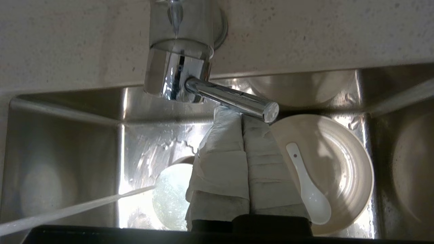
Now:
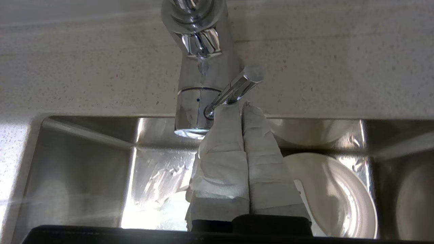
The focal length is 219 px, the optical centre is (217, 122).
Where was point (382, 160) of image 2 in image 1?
[379, 115]
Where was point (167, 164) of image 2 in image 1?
[158, 138]
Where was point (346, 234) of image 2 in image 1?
[342, 192]
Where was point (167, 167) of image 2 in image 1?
[158, 142]
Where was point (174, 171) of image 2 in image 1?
[166, 145]
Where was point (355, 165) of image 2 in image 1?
[351, 123]
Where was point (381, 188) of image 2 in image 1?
[377, 144]
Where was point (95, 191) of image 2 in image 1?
[85, 172]
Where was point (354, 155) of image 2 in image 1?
[350, 113]
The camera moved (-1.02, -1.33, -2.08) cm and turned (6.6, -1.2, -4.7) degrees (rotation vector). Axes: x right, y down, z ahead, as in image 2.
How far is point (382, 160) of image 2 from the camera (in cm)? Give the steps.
Match in image 1: (379, 115)
Lens distortion: small
Corrected for the turn = (379, 115) rotated by (-6.6, 1.2, 4.7) degrees = (386, 154)
Disparity in y = 154 - 160 = -6 px, too small to triangulate
Depth by eye ~ 36.2 cm
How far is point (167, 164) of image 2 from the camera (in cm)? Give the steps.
Match in image 1: (158, 138)
Lens distortion: small
Corrected for the turn = (158, 138) rotated by (-6.6, 1.2, 4.7) degrees = (160, 159)
Disparity in x = 160 - 167 = -7 px, too small to triangulate
Depth by eye ~ 46.5 cm
